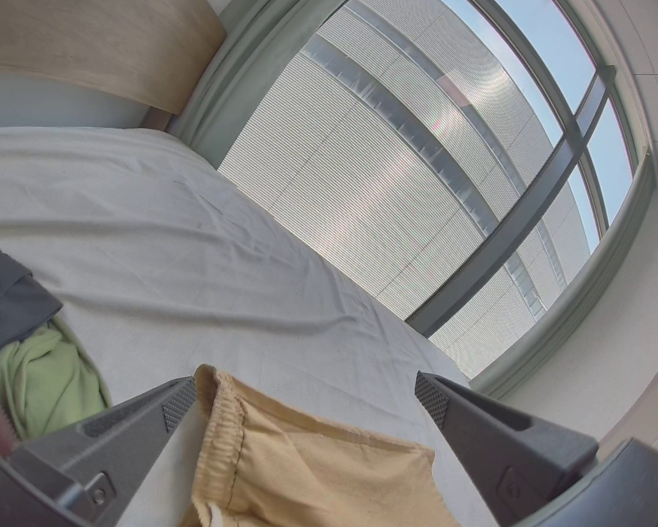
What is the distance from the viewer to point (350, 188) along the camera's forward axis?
1.025m

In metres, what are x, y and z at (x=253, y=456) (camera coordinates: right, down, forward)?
(-0.052, 0.144, 0.138)

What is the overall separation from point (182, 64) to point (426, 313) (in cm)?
162.2

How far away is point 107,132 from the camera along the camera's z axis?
38.8 centimetres

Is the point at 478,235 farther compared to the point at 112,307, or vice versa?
the point at 478,235

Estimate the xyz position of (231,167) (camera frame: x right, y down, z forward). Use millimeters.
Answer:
(-425, -428, 935)

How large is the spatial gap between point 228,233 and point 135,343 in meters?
0.365

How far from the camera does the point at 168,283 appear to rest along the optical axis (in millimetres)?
268

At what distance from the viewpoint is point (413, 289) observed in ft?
4.217

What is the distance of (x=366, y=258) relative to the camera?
1173 mm

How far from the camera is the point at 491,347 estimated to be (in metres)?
1.386

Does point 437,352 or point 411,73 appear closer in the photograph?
point 411,73

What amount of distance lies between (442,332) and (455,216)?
0.667 meters

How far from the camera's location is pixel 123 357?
162 mm

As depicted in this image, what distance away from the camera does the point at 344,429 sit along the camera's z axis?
0.970ft

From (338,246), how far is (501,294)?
103.2 centimetres

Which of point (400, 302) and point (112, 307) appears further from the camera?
point (400, 302)

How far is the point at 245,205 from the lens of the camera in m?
0.763

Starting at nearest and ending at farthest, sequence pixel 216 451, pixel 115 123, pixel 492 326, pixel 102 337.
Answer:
pixel 216 451, pixel 102 337, pixel 115 123, pixel 492 326

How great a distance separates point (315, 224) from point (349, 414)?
85.5 cm

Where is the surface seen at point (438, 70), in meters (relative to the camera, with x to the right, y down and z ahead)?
(0.519, -0.859, 0.833)

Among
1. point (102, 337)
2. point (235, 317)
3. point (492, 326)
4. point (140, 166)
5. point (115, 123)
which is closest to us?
point (102, 337)

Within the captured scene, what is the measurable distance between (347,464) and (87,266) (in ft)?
1.308
